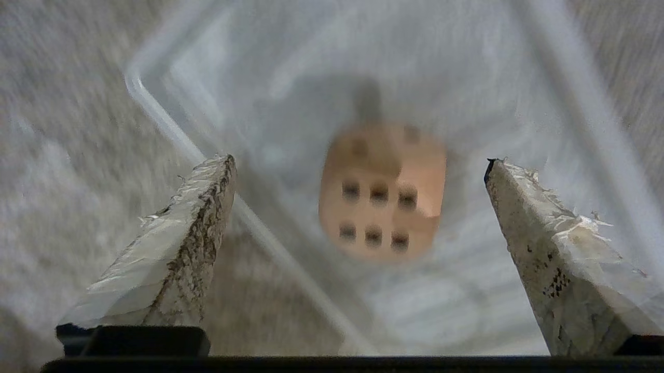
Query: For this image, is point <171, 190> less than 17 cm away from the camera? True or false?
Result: False
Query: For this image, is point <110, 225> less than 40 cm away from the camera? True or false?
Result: True
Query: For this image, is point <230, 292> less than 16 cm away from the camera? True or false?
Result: False
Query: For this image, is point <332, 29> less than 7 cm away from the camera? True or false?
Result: False
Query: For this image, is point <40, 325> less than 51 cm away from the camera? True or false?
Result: True
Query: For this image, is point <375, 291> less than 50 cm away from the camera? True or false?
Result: True
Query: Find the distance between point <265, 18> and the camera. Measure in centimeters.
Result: 15.7 cm
